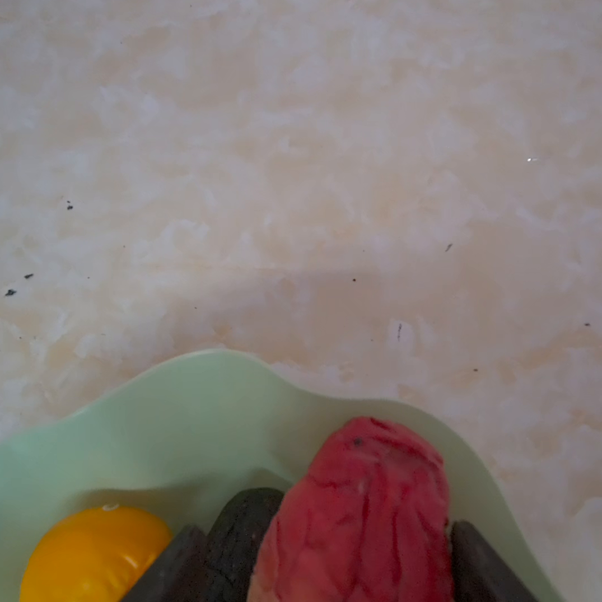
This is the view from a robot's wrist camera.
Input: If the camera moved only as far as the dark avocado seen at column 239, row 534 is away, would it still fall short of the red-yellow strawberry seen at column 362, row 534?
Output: no
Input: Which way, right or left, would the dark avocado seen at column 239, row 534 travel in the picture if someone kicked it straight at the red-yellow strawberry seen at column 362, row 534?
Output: right
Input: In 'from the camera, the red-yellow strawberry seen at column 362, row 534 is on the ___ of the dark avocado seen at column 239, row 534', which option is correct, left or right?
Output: right
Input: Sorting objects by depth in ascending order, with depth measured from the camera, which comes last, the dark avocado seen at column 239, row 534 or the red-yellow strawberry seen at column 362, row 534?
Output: the dark avocado
